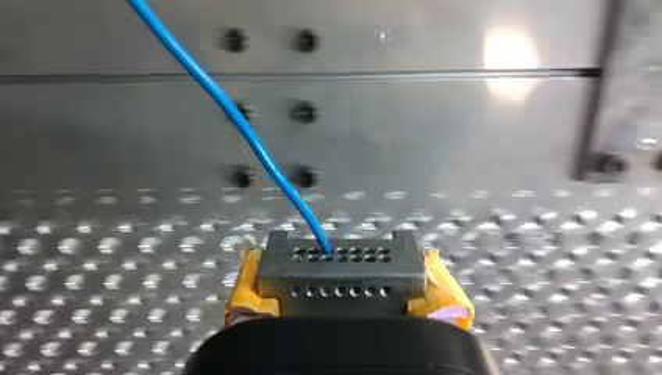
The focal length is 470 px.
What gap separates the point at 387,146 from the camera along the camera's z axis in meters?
0.219

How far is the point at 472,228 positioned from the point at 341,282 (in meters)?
0.128

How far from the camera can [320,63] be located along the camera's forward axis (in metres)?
0.207

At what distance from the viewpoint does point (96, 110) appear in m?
0.213

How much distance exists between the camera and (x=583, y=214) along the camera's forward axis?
23.1 cm

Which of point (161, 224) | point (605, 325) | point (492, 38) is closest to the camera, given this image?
point (492, 38)

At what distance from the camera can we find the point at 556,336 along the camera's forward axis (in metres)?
0.254

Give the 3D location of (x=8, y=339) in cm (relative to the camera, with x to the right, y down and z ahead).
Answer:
(-17.4, 7.5, 25.2)

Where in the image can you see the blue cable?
[275, 169]

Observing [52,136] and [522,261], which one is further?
[522,261]

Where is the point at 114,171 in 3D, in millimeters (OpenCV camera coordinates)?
(-103, -14, 223)

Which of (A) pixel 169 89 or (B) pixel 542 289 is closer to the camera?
(A) pixel 169 89

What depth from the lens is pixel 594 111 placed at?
21.3cm

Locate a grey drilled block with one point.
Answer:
(341,271)

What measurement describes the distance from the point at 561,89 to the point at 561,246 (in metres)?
0.078

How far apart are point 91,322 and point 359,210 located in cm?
15.4

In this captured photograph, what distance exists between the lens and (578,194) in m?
0.227

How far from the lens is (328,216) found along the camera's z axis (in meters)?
0.231

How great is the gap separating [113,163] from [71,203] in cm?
3.1
